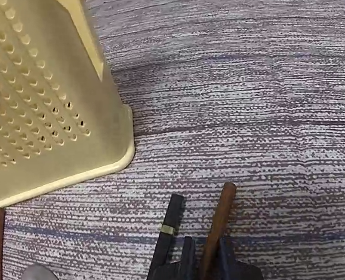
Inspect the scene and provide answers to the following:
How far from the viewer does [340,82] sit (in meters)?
0.175

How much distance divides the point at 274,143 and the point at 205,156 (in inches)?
1.69

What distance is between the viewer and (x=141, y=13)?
13.32 inches

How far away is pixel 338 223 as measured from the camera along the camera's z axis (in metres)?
0.111

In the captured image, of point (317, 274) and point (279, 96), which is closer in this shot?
point (317, 274)

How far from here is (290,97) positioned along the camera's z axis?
0.173 meters

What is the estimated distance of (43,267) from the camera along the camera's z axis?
13.3cm

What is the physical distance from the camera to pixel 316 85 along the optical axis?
17.7 centimetres

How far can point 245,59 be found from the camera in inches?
8.39

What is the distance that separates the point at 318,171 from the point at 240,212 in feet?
0.172

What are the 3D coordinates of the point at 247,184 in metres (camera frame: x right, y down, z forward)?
(0.041, 0.024, 0.140)

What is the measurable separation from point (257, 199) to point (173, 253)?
53 millimetres

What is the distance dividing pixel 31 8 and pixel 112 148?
0.317 feet

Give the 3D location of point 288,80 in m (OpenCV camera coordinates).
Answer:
(0.087, -0.048, 0.186)

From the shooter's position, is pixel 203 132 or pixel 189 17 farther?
pixel 189 17

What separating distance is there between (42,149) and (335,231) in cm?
16.8

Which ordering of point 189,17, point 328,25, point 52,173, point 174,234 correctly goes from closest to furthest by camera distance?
1. point 174,234
2. point 52,173
3. point 328,25
4. point 189,17

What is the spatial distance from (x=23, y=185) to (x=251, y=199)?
0.505ft

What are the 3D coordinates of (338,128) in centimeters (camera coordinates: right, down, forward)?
(10.6, -1.0, 14.6)

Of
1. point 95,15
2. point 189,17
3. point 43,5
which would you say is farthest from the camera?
point 95,15

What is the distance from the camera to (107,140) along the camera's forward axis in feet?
0.503

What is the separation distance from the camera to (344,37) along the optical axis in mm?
214

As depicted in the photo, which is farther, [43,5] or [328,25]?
[328,25]
